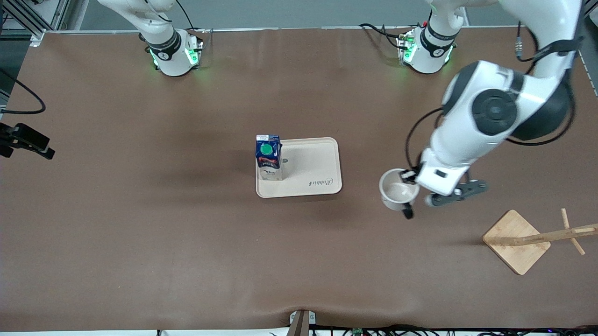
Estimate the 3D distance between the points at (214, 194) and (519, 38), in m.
1.430
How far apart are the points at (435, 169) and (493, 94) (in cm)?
16.6
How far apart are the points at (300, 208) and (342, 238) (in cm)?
17.4
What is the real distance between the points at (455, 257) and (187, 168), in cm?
97.6
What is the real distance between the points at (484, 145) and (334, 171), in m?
0.686
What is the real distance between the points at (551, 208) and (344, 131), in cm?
75.7
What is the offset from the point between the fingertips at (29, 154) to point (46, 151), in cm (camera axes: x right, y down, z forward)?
5.5, -0.4, -2.4
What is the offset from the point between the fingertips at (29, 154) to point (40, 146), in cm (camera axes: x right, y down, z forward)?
7.1, -1.3, -5.7
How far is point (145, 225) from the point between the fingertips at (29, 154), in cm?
48.0
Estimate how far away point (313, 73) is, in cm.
126.5
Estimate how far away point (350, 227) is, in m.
1.049
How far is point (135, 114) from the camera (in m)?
1.225
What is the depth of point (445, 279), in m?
0.986
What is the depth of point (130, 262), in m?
1.026
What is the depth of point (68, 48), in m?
1.344
